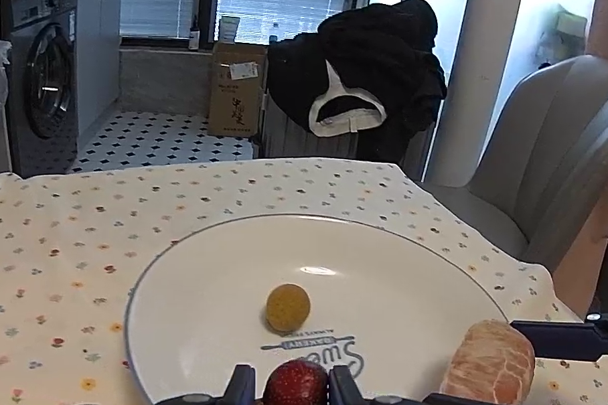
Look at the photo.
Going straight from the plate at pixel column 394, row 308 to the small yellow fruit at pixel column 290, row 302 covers 7.1 centimeters.
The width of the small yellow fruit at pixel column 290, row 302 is 2.6 centimeters.
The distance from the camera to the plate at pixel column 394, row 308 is 30.8 centimeters.
